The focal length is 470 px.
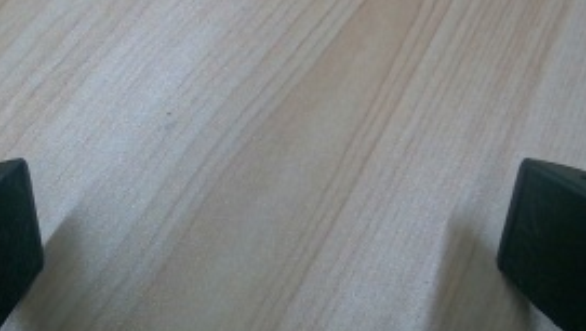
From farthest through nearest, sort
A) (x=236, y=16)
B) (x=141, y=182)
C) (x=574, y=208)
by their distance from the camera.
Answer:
(x=236, y=16)
(x=141, y=182)
(x=574, y=208)

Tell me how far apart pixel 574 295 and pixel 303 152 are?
0.06 metres

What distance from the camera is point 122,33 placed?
114 mm

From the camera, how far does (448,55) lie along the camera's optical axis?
0.401 ft

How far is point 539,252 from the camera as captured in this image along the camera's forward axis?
0.08 meters

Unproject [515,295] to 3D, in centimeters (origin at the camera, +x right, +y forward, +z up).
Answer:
(4.4, 9.7, -2.6)

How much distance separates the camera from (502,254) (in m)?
0.10

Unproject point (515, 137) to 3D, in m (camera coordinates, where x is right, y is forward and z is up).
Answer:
(0.050, 0.114, 0.006)

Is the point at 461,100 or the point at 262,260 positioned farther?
the point at 461,100

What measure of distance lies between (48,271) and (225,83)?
5.7 centimetres

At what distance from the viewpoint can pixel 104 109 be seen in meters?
0.10

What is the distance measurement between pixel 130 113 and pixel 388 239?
0.06 meters

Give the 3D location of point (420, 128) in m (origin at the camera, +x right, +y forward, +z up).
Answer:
(0.029, 0.112, 0.008)

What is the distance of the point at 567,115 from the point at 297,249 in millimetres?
73

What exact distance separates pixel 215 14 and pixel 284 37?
0.02m

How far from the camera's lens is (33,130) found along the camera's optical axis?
99mm

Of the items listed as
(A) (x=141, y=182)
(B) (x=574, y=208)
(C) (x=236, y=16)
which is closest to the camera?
(B) (x=574, y=208)

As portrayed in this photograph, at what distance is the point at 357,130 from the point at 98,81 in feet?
0.20

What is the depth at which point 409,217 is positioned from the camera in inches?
4.00

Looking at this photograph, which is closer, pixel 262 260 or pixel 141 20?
pixel 262 260

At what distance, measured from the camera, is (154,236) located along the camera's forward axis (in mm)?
93

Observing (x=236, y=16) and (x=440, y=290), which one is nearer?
(x=440, y=290)

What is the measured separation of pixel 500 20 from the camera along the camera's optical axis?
0.13 meters
